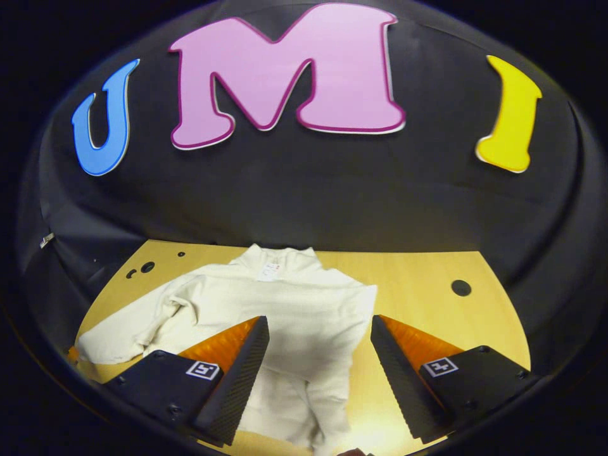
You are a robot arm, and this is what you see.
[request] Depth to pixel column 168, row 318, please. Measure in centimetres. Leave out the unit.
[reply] 32.9
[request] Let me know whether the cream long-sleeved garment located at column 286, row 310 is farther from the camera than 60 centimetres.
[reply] No
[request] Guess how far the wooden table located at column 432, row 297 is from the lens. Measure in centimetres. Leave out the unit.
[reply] 35.2
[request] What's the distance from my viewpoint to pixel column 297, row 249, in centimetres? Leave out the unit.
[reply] 52.0
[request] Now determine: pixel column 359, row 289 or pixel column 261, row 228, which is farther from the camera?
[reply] pixel column 261, row 228
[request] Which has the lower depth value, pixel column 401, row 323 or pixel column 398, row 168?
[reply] pixel column 401, row 323
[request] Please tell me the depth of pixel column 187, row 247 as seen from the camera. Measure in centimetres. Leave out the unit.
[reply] 56.1
